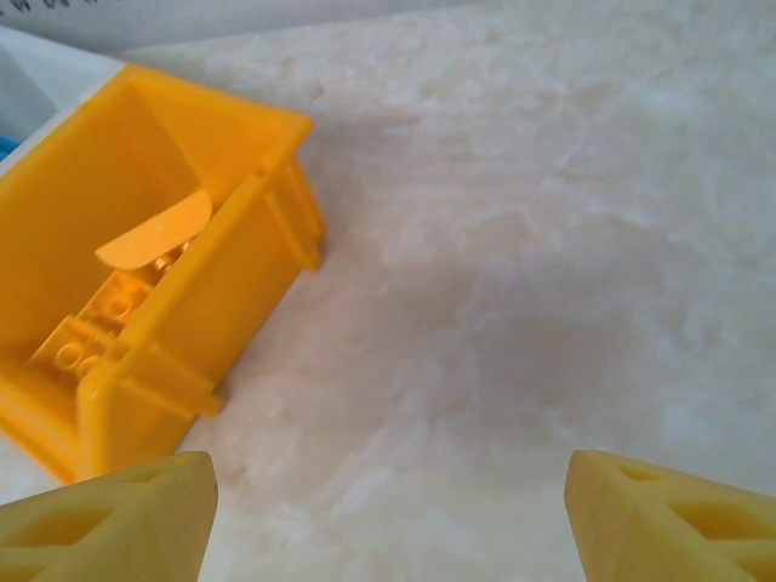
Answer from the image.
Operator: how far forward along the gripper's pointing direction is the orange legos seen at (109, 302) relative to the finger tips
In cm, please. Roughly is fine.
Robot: 15 cm
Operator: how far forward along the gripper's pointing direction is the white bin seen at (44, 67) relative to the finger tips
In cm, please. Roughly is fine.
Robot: 23 cm
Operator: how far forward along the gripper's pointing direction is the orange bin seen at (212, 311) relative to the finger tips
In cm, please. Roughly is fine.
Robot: 11 cm
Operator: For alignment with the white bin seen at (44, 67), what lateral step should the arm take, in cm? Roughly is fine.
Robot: left by 20 cm
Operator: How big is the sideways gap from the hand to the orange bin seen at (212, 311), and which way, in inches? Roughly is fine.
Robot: left by 3 in
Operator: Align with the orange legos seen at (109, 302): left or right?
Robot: left
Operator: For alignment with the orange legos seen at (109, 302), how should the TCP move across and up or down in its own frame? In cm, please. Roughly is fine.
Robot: left by 14 cm, then down by 4 cm
